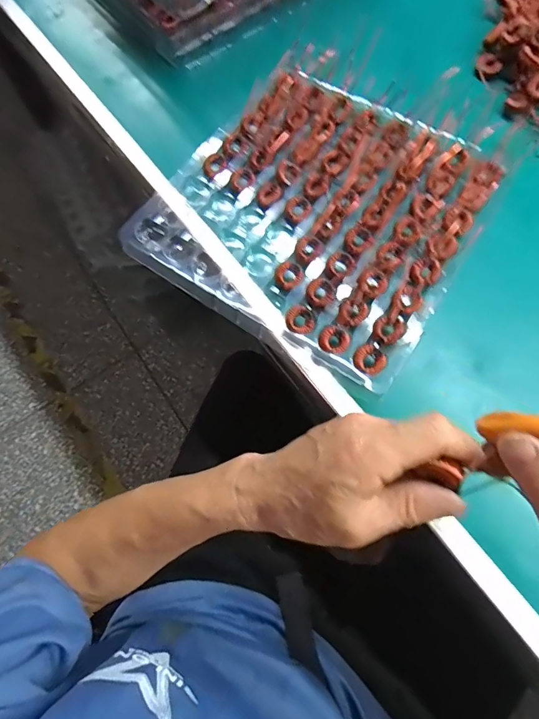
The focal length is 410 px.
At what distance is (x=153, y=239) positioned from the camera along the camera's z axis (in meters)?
0.41

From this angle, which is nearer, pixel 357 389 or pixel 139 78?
pixel 357 389

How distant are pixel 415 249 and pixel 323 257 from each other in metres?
0.08

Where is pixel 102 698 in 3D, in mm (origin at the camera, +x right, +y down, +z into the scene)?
(-92, 188, 226)

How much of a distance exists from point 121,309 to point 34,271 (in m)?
0.34

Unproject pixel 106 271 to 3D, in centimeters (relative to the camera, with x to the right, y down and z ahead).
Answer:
(-48.5, -26.0, 121.3)

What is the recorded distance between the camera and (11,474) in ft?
3.38

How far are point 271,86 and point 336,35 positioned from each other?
10.22 inches

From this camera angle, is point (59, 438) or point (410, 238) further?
point (59, 438)

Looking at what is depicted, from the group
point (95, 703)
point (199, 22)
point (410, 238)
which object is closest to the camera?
point (95, 703)

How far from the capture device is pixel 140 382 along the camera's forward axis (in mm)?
1104

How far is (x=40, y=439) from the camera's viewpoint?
106.3 centimetres

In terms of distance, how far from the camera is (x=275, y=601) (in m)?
0.41

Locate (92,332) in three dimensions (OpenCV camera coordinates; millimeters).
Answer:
(-507, -78, 1172)

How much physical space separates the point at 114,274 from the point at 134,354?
0.868 feet

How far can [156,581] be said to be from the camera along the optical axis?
41.6cm

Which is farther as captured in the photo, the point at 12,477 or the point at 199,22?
the point at 12,477

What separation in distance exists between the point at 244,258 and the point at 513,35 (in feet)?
1.28

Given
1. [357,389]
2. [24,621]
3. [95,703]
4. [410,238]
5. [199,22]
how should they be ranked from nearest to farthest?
[95,703] → [24,621] → [357,389] → [410,238] → [199,22]

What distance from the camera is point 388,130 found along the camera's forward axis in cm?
43.1

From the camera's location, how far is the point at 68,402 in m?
1.10

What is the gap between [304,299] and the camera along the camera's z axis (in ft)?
1.20

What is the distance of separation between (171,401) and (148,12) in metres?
0.79
